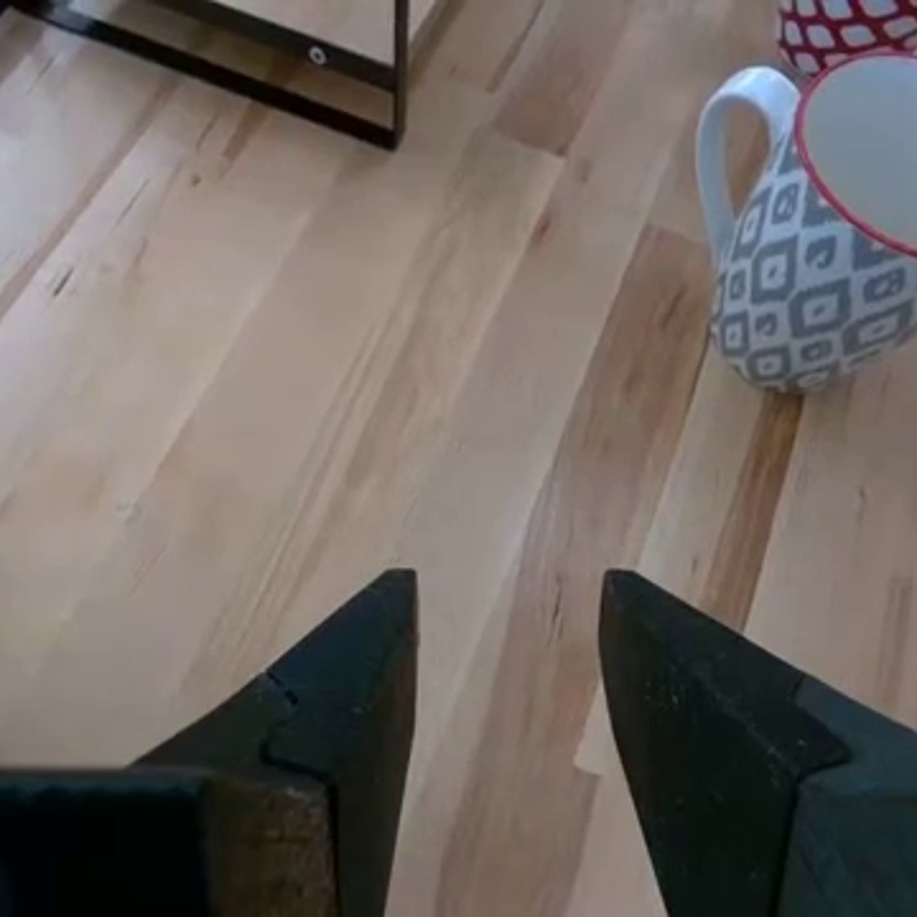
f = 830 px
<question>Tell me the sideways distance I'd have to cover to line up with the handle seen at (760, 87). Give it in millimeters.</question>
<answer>94 millimeters right</answer>
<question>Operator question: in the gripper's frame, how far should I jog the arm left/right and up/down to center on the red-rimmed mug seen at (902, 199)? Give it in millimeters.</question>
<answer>153 millimeters right, 45 millimeters up</answer>
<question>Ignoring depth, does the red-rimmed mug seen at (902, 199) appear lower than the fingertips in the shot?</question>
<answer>no</answer>
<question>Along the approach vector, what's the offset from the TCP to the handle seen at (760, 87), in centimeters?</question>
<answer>20.5 centimeters</answer>
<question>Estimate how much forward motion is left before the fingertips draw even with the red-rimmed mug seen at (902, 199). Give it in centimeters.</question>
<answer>21.3 centimeters</answer>
